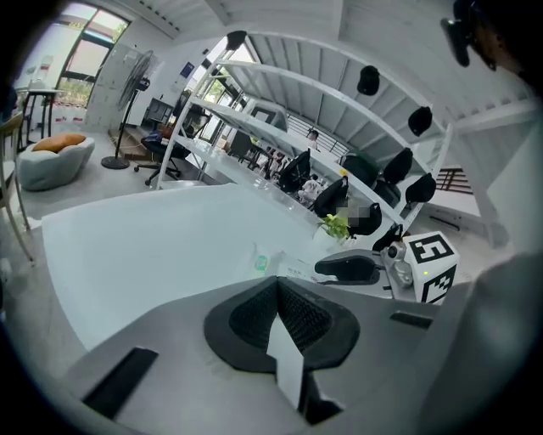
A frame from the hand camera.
Question: Checking: how far is the surface at 218,278 from the pack at 261,262? (Unit: centimeters) Number only.
Answer: 7.0

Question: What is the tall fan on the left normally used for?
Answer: It is used to move air and keep people cool.

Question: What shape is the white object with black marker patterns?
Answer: A cube

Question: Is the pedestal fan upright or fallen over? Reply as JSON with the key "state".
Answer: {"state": "upright"}

Question: Estimate depth: the surface at 320,226. (Unit: centimeters) Number only.
Answer: 49.6

Question: What depth would a depth sensor at the camera report for the surface at 179,213? (Unit: centimeters) Number only.
Answer: 21.9

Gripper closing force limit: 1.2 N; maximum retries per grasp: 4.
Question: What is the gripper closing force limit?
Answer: 1.2 N

Question: distance camera the pack at 261,262
(Unit: centimeters) Number only.
Answer: 19.8

